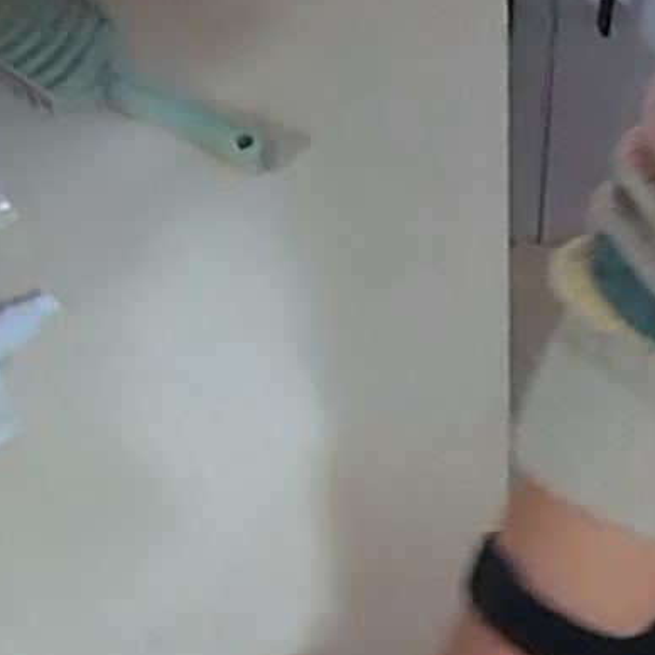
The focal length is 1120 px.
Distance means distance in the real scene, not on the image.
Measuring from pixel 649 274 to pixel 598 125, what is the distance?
47.6 centimetres

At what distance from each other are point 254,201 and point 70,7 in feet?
0.513

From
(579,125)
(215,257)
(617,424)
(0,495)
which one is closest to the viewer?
(617,424)

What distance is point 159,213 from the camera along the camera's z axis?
0.681 meters

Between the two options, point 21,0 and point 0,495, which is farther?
point 21,0

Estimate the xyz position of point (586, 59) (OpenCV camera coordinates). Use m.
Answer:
(0.180, -0.186, 0.770)

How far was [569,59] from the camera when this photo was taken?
76.8 centimetres

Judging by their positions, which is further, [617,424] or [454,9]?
[454,9]

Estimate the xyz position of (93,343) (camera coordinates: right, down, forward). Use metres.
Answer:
(-0.138, 0.009, 0.669)

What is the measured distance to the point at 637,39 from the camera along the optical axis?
76.8cm

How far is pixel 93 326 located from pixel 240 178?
0.411 feet

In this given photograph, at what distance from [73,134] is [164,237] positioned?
3.16 inches

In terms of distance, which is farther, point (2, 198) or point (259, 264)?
point (259, 264)

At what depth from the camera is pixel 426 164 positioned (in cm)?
72.7

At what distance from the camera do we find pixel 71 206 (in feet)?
2.201

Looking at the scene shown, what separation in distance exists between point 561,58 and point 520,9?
1.87 inches

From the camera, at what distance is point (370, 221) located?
727 mm

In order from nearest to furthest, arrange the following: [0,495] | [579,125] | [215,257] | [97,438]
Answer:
[0,495] → [97,438] → [215,257] → [579,125]

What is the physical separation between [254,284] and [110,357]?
10.2 centimetres

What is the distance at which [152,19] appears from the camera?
68.7cm

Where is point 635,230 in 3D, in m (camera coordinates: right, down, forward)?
(0.096, -0.030, 0.346)

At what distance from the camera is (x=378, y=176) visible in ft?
2.364

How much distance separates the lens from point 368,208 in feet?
2.382
